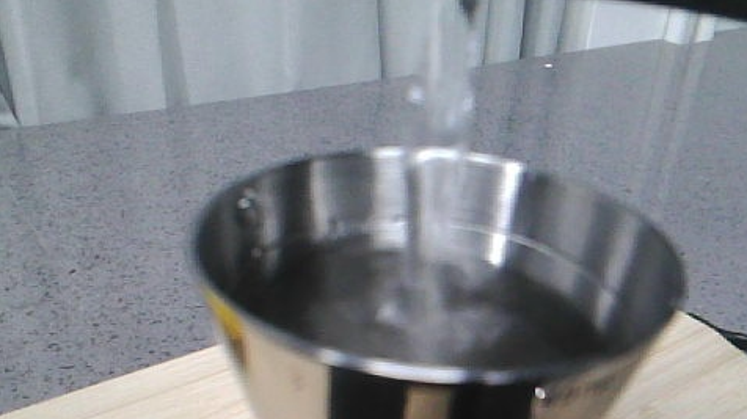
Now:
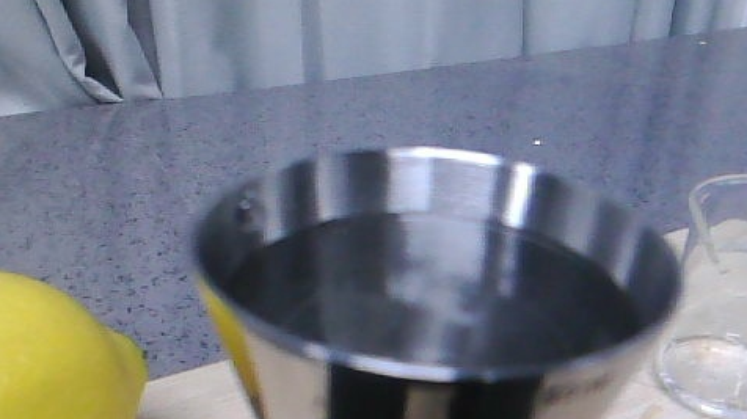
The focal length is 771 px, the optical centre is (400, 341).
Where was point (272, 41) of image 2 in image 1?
[131, 68]
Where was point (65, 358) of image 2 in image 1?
out of view
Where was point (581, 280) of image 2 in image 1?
moved
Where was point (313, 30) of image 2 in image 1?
[172, 56]
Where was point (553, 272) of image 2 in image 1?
moved
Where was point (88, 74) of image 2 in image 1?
out of view
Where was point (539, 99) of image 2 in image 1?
[393, 123]
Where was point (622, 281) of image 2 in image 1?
moved
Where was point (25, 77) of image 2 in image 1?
out of view
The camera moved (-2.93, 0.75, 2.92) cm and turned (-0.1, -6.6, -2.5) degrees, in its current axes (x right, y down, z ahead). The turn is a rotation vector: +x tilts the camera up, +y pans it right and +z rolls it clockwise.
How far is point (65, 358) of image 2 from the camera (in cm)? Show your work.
Same point in image 1: out of view, so can't triangulate
Depth ≈ 16.6 cm
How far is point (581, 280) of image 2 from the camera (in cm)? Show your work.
Same point in image 1: it moved, so can't triangulate
Depth ≈ 8.9 cm
